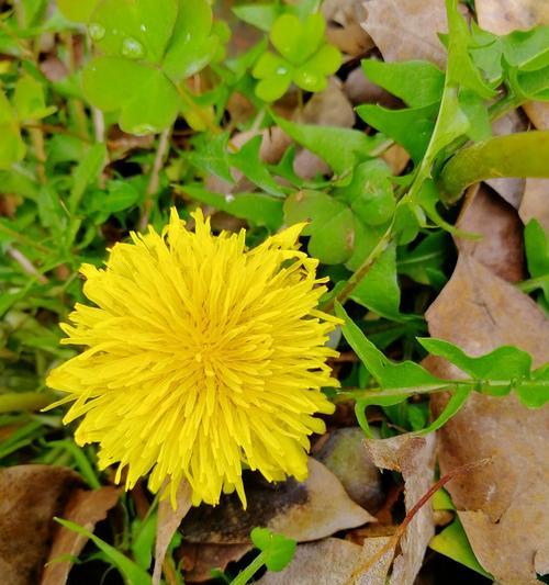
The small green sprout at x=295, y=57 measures 11 mm across.
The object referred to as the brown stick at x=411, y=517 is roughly 25 mm long.
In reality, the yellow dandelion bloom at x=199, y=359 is 39 mm wide.
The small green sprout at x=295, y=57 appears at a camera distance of 154 mm.
